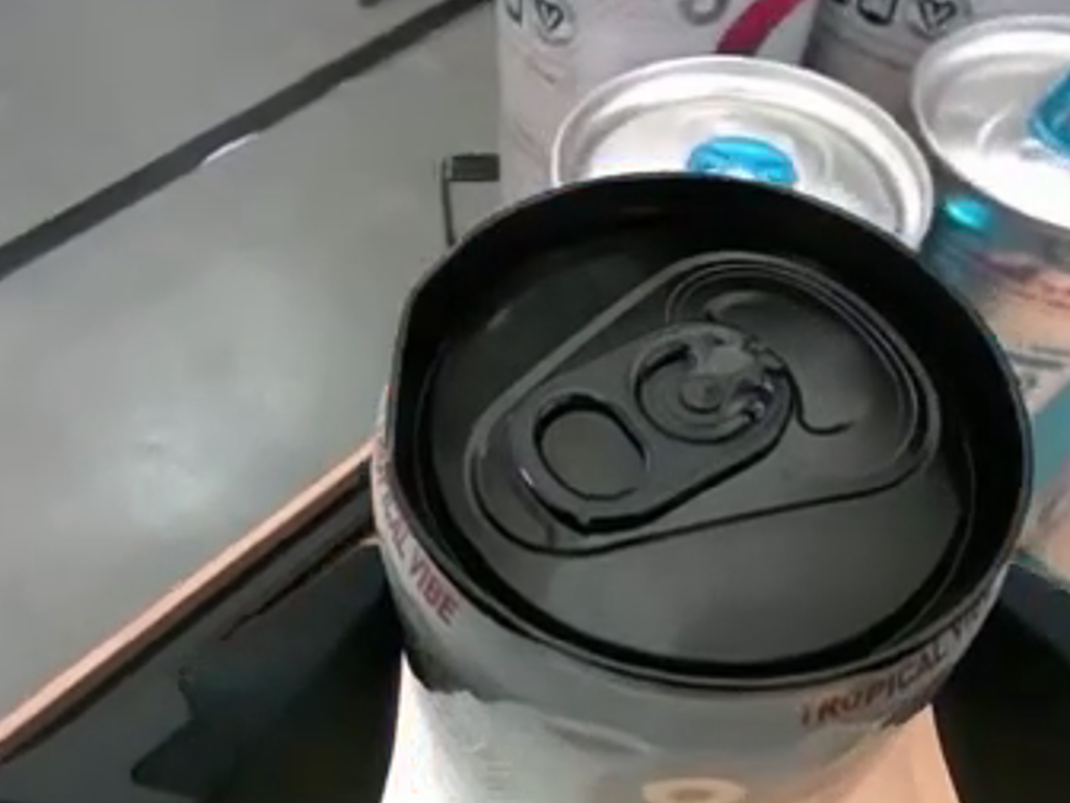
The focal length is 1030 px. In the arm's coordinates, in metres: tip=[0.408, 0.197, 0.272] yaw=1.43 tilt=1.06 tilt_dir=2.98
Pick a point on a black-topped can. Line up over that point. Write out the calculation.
Black-topped can: at (699, 466)
Spot straight below the gripper: (643, 587)
Gap right in the picture ≈ 0.001 m
Gap up in the picture ≈ -0.003 m
Picture right, in the arm's axes = (cos(yaw), sin(yaw)) = (cos(1.43), sin(1.43)) = (0.140, 0.990)
Picture up, in the arm's axes = (-sin(yaw), cos(yaw)) = (-0.990, 0.140)
Move = gap right × picture right + gap up × picture up = 0.001 × (0.140, 0.990) + (-0.003) × (-0.990, 0.140) = (0.003, 0.001) m
New position = tip + move = (0.408, 0.197) + (0.003, 0.001) = (0.411, 0.198) m
Length of the move = √(0.003² + 0.001²) = 0.003 m
Lined up before moving (within 0.02 m)? 0.003 < 0.02, so yes
